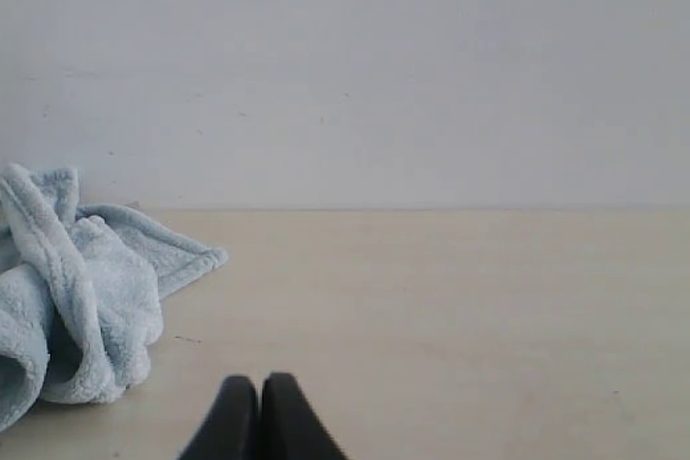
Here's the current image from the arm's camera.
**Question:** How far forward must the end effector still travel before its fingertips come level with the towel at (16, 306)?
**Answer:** About 0.248 metres.

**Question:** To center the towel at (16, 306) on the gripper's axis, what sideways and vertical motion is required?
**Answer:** 0.141 metres to the left and 0.093 metres down.

